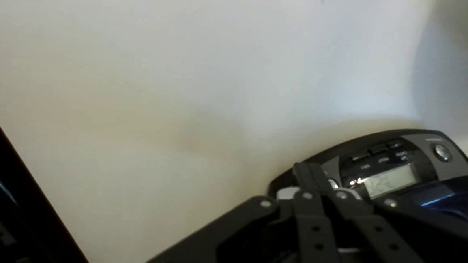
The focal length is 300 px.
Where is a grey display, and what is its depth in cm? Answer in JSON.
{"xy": [391, 180], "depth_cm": 18.1}
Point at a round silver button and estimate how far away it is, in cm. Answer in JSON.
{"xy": [442, 152], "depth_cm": 19.3}
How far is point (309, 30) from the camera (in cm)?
15.9
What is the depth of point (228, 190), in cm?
18.9
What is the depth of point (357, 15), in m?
0.164
